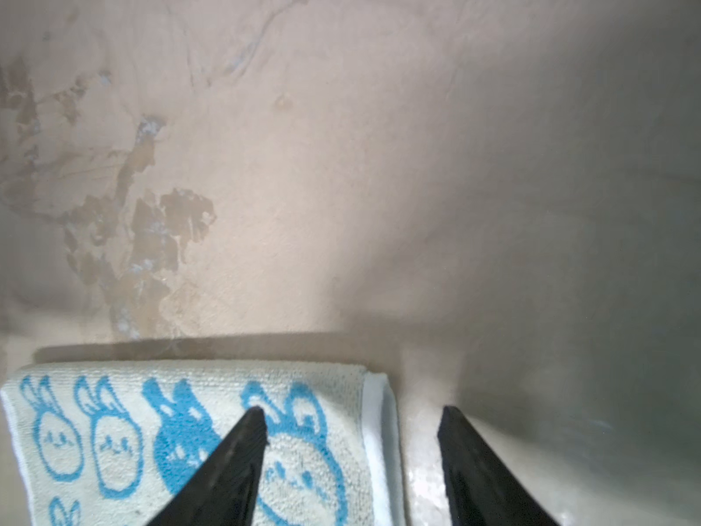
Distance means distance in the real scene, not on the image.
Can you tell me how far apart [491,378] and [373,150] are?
0.286 feet

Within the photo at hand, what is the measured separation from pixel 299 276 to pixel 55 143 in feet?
0.649

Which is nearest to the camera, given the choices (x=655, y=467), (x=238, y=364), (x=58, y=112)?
(x=655, y=467)

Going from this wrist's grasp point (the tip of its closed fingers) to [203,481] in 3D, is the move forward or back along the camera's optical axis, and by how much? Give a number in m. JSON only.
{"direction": "back", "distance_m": 0.029}

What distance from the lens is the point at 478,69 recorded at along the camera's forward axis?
9.8cm

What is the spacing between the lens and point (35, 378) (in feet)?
0.619

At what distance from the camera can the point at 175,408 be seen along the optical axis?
0.147 metres

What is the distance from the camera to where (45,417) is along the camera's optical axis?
0.623ft

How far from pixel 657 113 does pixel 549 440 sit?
96 mm

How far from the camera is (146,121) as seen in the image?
159 millimetres

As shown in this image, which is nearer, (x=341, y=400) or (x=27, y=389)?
(x=341, y=400)

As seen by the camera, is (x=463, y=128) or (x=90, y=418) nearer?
(x=463, y=128)

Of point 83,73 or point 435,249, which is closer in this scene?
point 435,249

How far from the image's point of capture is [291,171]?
4.98 inches

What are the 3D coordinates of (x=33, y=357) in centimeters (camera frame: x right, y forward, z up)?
(-22.8, 21.4, -6.3)

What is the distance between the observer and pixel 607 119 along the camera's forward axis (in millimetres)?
86

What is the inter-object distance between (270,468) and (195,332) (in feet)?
0.232

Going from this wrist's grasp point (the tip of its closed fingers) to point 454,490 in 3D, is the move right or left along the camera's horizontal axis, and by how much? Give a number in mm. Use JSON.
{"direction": "right", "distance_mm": 30}

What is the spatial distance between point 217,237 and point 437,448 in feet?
0.417

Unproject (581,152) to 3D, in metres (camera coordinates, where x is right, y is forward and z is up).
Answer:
(0.070, 0.088, 0.031)

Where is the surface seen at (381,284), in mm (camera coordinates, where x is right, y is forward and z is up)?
(12, 114, -7)

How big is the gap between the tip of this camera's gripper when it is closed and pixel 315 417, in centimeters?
3.1

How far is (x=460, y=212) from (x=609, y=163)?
0.140ft

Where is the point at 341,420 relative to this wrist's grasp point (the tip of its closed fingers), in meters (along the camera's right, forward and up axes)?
(-0.003, 0.022, -0.008)

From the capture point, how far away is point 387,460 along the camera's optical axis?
111 millimetres

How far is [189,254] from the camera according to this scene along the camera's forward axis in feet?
0.496

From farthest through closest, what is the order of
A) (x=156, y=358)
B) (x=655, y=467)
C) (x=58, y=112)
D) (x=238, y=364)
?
(x=58, y=112), (x=156, y=358), (x=238, y=364), (x=655, y=467)
